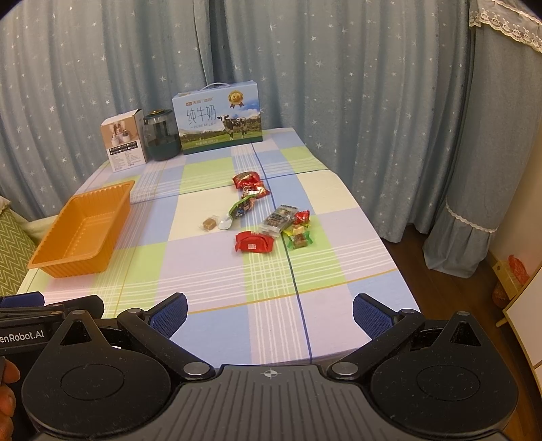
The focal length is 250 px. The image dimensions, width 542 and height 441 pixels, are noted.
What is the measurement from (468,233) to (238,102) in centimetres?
125.5

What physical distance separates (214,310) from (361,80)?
1107mm

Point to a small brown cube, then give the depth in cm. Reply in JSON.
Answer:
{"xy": [209, 224], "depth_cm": 48.1}

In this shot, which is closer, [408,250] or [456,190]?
[456,190]

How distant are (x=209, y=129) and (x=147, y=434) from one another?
32.92 inches

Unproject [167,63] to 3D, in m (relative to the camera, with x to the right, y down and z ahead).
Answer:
(-0.411, -0.683, 0.785)

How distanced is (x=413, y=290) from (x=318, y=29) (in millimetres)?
1330

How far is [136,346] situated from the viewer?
0.226ft

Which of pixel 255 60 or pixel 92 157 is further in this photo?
pixel 92 157

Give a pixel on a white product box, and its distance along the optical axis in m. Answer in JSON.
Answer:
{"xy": [123, 141], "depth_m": 0.708}

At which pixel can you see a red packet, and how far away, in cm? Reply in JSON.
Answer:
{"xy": [254, 242], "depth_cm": 42.1}

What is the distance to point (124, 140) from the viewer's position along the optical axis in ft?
2.323

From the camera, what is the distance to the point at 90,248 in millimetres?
463

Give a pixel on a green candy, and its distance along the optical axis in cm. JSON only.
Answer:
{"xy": [299, 241], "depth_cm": 42.1}

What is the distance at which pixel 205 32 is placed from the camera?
2.163 ft

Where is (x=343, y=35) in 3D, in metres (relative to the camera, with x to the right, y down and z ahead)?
(0.294, -0.804, 0.760)

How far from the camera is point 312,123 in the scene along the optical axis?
1001 millimetres

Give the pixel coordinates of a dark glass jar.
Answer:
(160, 135)

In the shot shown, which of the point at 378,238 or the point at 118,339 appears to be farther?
the point at 378,238

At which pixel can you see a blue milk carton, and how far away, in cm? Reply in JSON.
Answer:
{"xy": [219, 116], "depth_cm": 73.7}

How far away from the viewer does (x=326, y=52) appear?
791mm

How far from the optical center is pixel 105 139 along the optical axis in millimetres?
684

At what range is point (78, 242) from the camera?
1.584 ft
